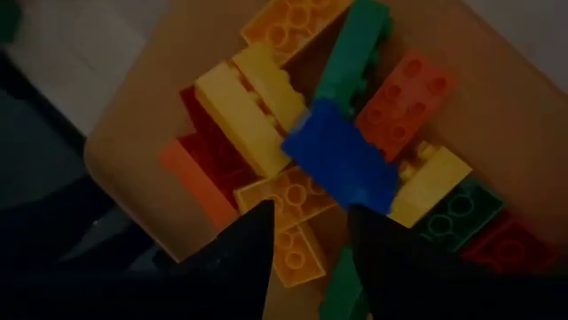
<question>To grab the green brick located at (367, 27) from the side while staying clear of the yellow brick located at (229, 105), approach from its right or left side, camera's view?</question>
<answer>Right.</answer>
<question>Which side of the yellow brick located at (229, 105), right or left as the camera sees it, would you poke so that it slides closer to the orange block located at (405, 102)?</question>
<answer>Left.</answer>
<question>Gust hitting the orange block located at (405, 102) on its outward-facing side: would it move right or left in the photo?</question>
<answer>Left.</answer>
